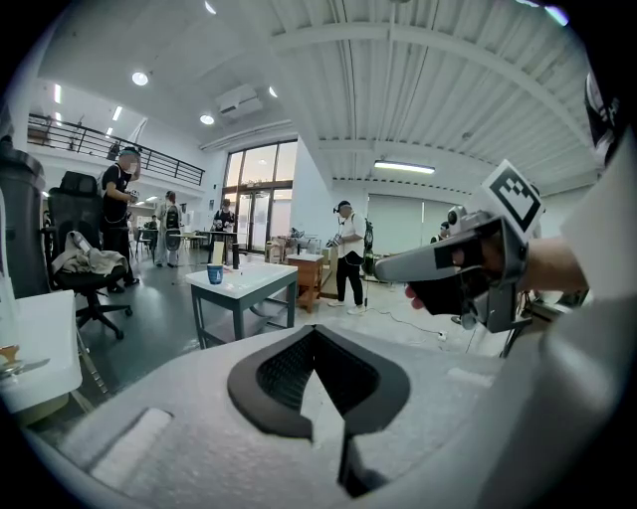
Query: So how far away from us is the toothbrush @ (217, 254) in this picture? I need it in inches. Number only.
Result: 26.4
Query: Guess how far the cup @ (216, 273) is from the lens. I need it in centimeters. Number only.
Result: 61.6
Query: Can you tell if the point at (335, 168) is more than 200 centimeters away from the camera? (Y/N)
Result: Y
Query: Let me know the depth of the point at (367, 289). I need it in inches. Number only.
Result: 127.2
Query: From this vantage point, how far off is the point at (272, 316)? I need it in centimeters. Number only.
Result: 102.6
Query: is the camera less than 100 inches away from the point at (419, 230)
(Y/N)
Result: N
